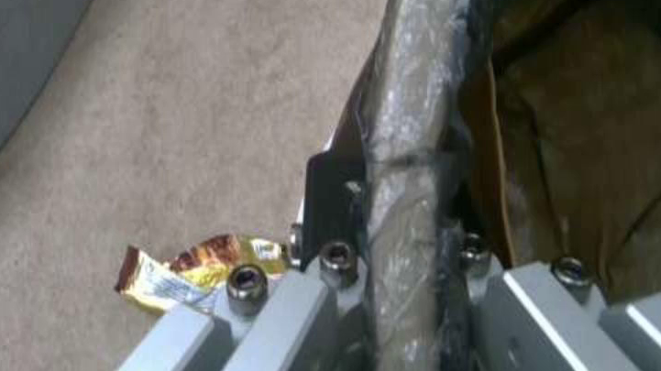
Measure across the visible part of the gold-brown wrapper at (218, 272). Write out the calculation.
Physical size ≈ 18.0 cm
Edge pixels: (114, 286), (286, 264)
Apparent size = √((286 − 114)² + (286 − 264)²) = 173 px
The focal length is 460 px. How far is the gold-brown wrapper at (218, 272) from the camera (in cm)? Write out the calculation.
Depth = focal length × physical size ÷ apparent size = 460 × 18.0 ÷ 173 = 47.9 cm
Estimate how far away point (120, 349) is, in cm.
49.0
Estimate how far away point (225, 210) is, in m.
0.550
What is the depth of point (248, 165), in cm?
57.6
